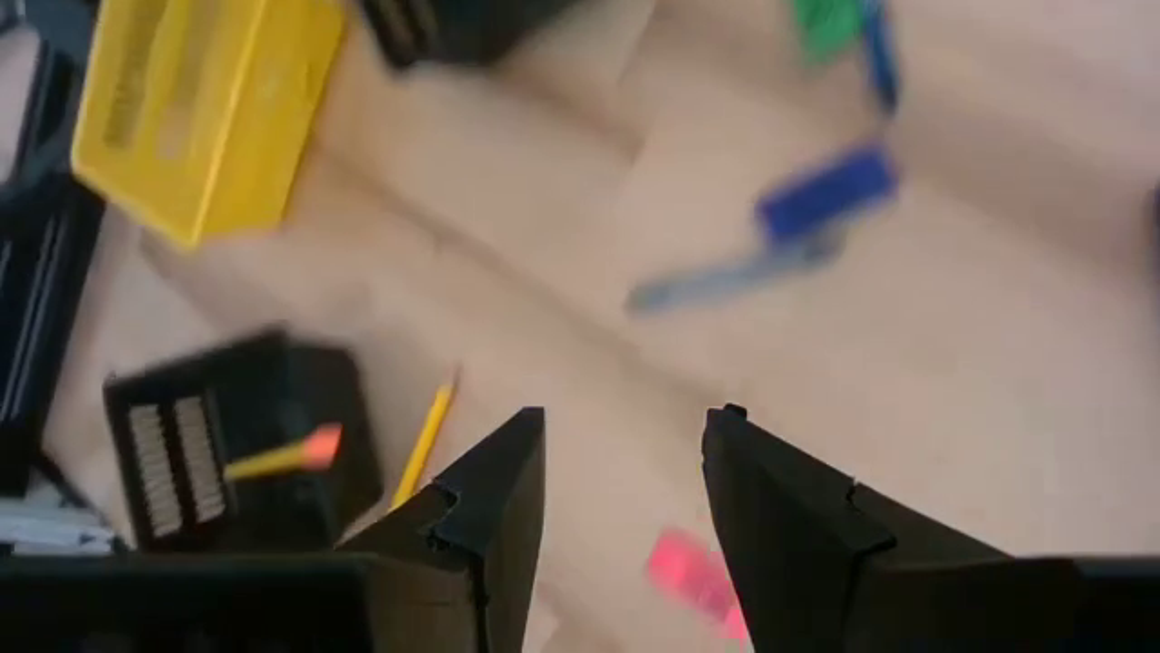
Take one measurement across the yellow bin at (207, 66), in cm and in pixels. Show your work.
Actual size ≈ 12.2 cm
Edge pixels: (86, 88), (306, 133)
Size in pixels = √((306 − 86)² + (133 − 88)²) = 225 px
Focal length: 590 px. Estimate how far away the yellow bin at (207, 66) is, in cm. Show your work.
Distance = focal length × actual size / size in pixels = 590 × 12.2 / 225 = 32.0 cm
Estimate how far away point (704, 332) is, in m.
0.25
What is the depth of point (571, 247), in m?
0.27
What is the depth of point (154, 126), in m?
0.35
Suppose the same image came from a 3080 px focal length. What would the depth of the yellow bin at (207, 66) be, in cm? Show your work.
Distance = focal length × actual size / size in pixels = 3080 × 12.2 / 225 = 167.0 cm
